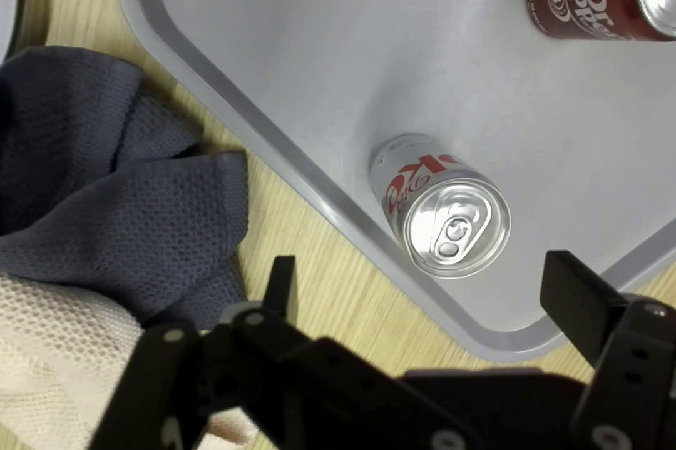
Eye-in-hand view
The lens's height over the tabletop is 12.1 inches.
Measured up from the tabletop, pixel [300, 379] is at 9.3 inches.
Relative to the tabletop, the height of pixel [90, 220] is 1.8 inches.
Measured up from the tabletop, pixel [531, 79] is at 0.0 inches.
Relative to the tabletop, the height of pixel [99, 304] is 2.0 inches.
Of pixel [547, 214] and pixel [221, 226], pixel [547, 214] is lower.
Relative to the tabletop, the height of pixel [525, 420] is 9.8 inches.
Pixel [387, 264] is 0.6 inches above the tabletop.
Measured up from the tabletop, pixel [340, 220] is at 0.6 inches.
